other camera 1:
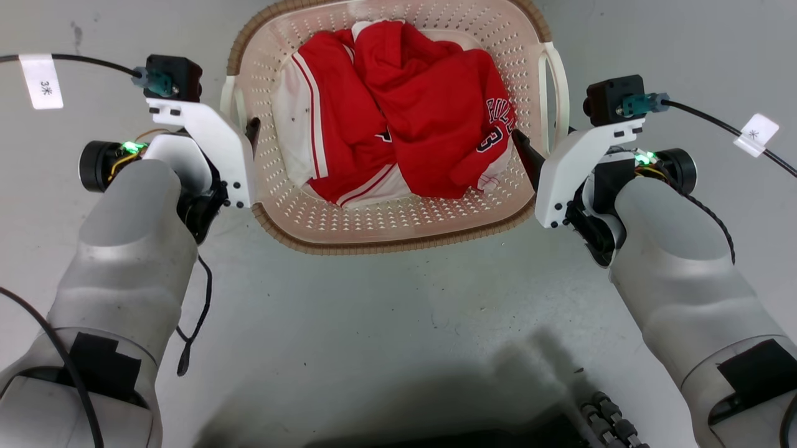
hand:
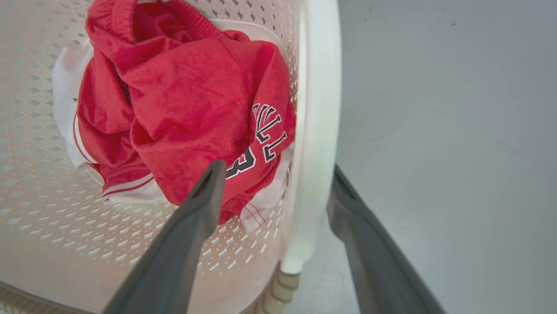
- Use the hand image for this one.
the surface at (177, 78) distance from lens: 190 millimetres.
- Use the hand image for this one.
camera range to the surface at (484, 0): 219 millimetres.
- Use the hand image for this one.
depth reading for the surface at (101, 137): 234 millimetres.
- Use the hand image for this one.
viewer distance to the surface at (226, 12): 214 millimetres.
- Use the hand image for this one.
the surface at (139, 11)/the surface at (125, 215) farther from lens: The surface at (125, 215).
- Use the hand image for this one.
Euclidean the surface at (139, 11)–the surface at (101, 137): 130 millimetres.
